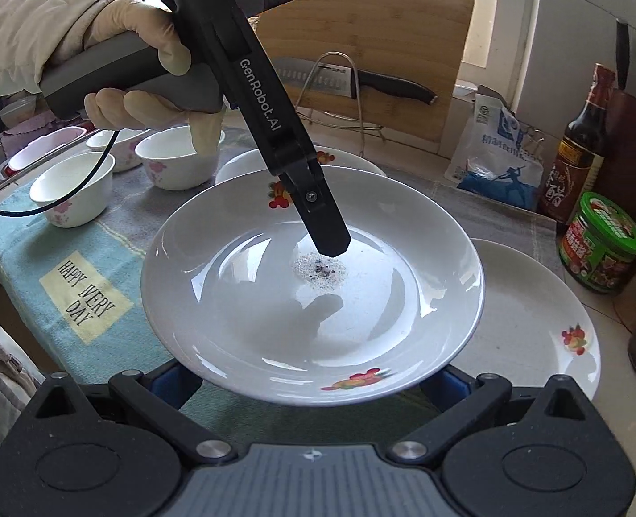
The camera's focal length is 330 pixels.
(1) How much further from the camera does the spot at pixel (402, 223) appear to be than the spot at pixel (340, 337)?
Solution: 4.4 cm.
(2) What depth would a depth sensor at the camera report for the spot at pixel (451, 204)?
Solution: 39.1 cm.
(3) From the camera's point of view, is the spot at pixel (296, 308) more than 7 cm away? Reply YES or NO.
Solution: YES.
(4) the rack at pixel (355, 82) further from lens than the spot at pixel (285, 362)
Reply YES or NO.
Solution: YES.
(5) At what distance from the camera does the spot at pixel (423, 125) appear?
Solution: 42.7 cm.
